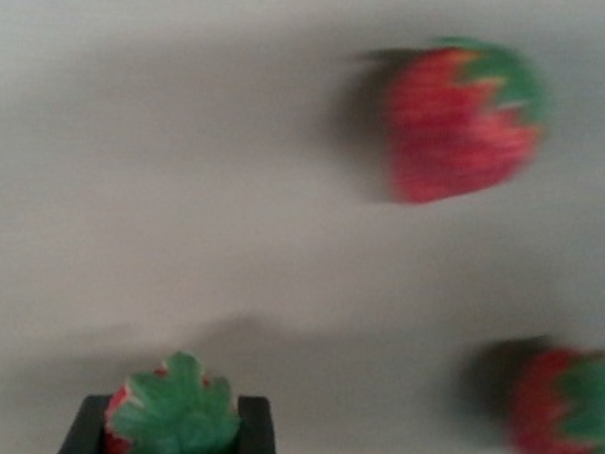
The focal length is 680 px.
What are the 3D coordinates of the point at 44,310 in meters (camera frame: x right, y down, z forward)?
(-0.067, 0.022, 0.169)

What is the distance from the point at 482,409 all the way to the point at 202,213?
9.4 cm

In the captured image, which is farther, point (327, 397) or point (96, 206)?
point (327, 397)

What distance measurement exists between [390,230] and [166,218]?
0.056 meters

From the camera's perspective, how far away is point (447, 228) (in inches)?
6.83

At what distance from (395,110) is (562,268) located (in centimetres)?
6.7

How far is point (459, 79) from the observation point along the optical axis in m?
0.136

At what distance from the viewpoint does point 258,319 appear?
17.6cm

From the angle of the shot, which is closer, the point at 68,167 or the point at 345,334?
the point at 68,167

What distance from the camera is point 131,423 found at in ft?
0.442

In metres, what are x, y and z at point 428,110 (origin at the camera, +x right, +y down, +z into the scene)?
(0.025, -0.024, 0.140)

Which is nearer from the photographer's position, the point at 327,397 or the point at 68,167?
the point at 68,167

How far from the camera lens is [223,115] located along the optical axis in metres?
0.158

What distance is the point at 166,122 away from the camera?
0.157 m

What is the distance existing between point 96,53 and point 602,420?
142 millimetres

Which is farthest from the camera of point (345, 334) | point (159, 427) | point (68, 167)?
point (345, 334)

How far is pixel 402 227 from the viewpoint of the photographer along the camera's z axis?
172 mm

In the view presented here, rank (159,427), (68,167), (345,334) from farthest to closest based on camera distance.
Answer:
(345,334), (68,167), (159,427)

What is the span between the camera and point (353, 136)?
0.536 ft

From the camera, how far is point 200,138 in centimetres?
15.9

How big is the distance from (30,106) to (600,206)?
142 millimetres

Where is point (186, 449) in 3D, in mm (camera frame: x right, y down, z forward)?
(-23, 44, 135)
